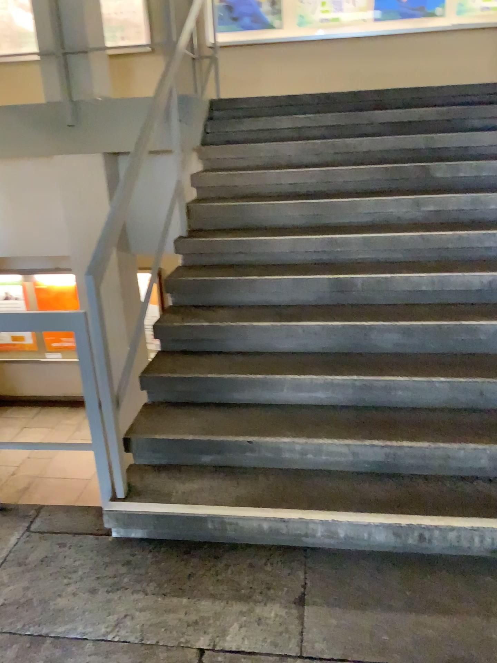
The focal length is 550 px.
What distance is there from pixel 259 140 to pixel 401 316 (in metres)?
1.84

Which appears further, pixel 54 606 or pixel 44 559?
pixel 44 559

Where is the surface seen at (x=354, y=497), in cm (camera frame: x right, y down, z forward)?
(43, 69, 220)

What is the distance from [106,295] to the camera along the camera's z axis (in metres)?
3.95

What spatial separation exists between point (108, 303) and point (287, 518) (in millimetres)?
2330

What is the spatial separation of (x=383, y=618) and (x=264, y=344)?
1337mm

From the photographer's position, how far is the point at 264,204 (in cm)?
346

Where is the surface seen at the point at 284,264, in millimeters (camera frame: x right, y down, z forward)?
(214, -344, 3154)

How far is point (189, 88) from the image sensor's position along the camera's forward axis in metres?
3.85

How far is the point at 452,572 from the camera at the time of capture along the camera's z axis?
2021mm

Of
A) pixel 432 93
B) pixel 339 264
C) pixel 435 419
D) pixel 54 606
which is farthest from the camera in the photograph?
pixel 432 93

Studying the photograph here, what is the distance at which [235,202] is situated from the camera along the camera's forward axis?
138 inches

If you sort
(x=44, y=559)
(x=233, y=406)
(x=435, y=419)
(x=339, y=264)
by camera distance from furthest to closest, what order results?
(x=339, y=264), (x=233, y=406), (x=435, y=419), (x=44, y=559)

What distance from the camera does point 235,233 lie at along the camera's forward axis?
11.1 feet

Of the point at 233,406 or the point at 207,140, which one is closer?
the point at 233,406

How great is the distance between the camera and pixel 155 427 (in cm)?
245

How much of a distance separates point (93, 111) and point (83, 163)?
0.40 metres

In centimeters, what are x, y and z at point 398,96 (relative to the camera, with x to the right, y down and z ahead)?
(113, -171, 412)

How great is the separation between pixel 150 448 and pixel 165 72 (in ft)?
6.80

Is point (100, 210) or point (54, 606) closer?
point (54, 606)

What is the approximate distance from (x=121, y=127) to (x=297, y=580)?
3.22 metres

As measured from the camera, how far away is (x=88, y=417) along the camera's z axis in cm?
218

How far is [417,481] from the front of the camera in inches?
88.7
